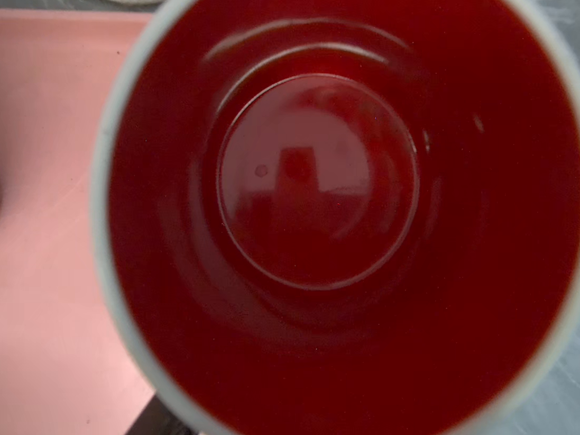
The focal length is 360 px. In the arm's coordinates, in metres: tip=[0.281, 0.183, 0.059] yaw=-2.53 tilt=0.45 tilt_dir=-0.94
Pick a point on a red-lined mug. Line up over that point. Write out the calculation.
Red-lined mug: at (349, 188)
Going straight down, the gripper lands at: (295, 374)
Gap right in the picture ≈ 0.020 m
Gap up in the picture ≈ 0.044 m
Picture right, in the arm's axes = (cos(yaw), sin(yaw)) = (cos(-2.53), sin(-2.53)) = (-0.819, -0.574)
Picture up, in the arm's axes = (-sin(yaw), cos(yaw)) = (0.574, -0.819)
Move = gap right × picture right + gap up × picture up = 0.020 × (-0.819, -0.574) + 0.044 × (0.574, -0.819) = (0.009, -0.048) m
Target = tip + move = (0.281, 0.183) + (0.009, -0.048) = (0.290, 0.135) m
Length of the move = √(0.009² + (-0.048)²) = 0.049 m
Already lined up (within 0.02 m)? 0.049 ≥ 0.02, so no
